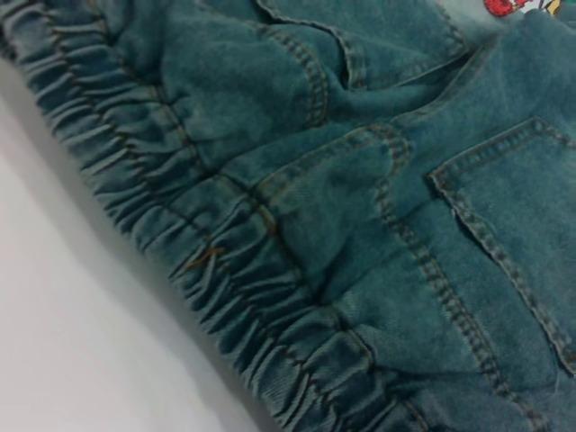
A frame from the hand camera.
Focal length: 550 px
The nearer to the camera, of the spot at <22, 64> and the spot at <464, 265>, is the spot at <22, 64>.
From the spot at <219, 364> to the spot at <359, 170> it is 10.4 cm.
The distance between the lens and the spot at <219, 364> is 19.6 cm.
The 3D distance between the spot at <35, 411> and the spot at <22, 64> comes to 12.3 cm.
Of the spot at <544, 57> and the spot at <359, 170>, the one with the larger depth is the spot at <544, 57>.
